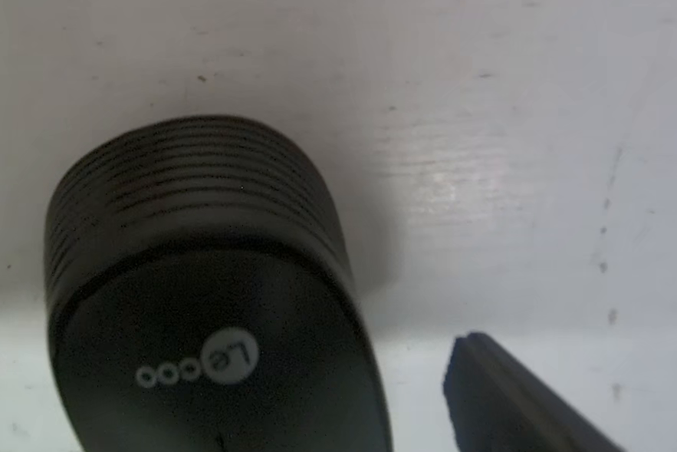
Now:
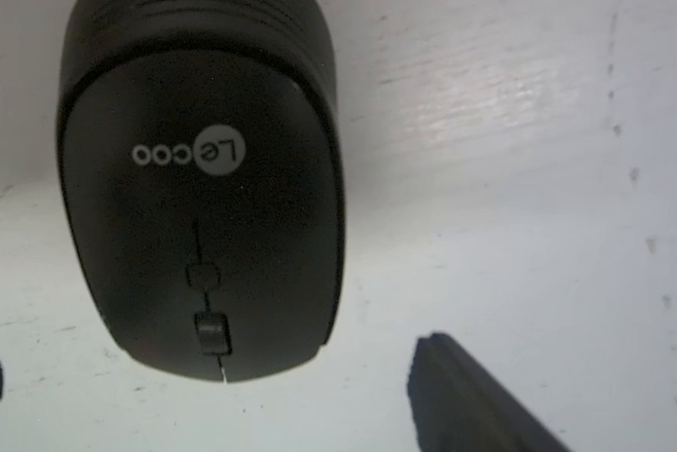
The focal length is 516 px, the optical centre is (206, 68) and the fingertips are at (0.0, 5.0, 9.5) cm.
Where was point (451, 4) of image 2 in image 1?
[463, 107]
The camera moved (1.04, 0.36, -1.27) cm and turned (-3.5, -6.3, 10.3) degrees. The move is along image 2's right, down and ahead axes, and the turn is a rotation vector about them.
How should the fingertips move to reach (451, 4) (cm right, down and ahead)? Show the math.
Match in image 1: (463, 107)
Lens distortion: small
Without the rotation = (463, 107) rotated by (3.5, 6.3, -10.3) degrees = (538, 22)
Disparity in x = 538 - 451 = 87 px
Pixels from centre = 538 - 206 = 332 px
Depth = (focal length * move right - pixels from centre * move ahead) / disparity = (516 * 1.04 - 332 * (-1.27)) / 87 = (536.64 - (-421.64)) / 87 = 958.28 / 87 = 11.0 cm
Right of the camera = (x - centre x) * depth / focal length = (451 - 206) * 11.0 / 516 = 5.2 cm
Down from the camera = (y - centre y) * depth / focal length = (4 - 68) * 11.0 / 516 = -1.4 cm
Offset = (right, down, depth) - fingertips = (5.2, -1.4, 11.0) - (0.0, 5.0, 9.5) = (5.2, -6.4, 1.5) cm
Between the fingers? no
